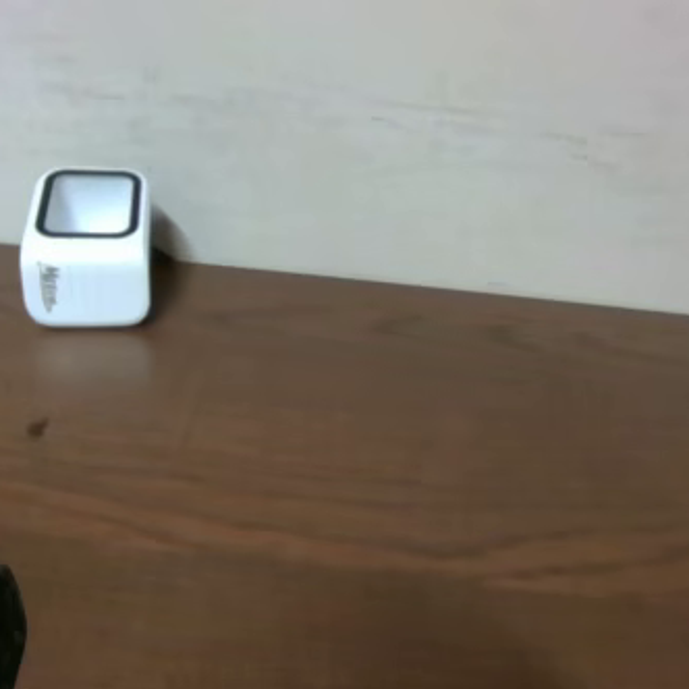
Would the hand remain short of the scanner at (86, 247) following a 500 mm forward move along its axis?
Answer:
No.
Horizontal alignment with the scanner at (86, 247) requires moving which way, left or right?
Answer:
Left.
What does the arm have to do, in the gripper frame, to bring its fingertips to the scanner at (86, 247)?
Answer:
Left: 183 mm; down: 43 mm; forward: 381 mm.
